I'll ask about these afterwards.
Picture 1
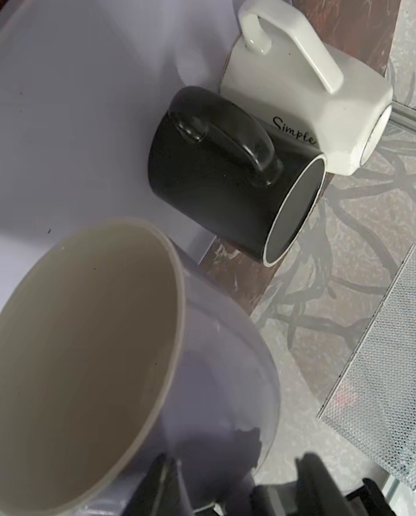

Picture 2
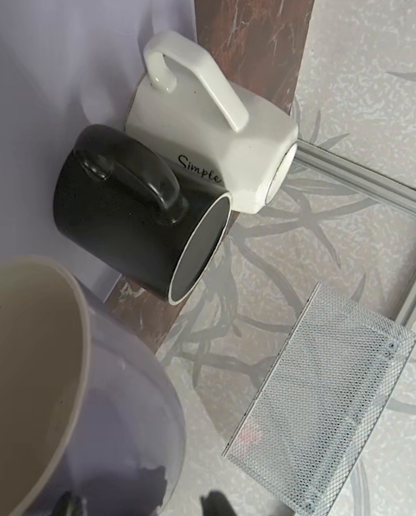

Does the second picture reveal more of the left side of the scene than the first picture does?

No

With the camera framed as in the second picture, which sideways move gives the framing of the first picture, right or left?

Left

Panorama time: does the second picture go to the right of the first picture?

Yes

